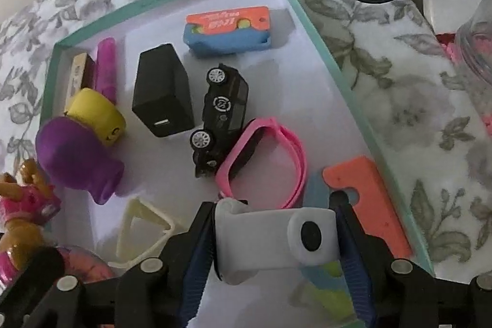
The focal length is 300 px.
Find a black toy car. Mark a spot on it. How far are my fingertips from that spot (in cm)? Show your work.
Where the fingertips would meet: at (275, 213), depth ≈ 12.9 cm
Black toy car: at (220, 115), depth ≈ 16.9 cm
Ahead = object depth − fingertip depth = 16.9 − 12.9 = 4.0 cm
Right of the fingertips ≈ -3.1 cm
Down from the fingertips ≈ -4.6 cm
Total distance = √(ahead² + right² + down²) = √(4.0² + (-3.1)² + (-4.6)²) = 6.8 cm
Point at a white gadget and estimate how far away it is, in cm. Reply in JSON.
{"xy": [268, 245], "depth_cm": 8.7}
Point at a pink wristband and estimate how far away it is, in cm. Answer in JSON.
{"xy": [268, 163], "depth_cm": 18.4}
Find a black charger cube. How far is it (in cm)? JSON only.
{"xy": [162, 91], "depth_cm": 16.6}
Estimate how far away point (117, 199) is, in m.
0.183
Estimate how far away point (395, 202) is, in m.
0.146
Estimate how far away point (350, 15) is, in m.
0.237
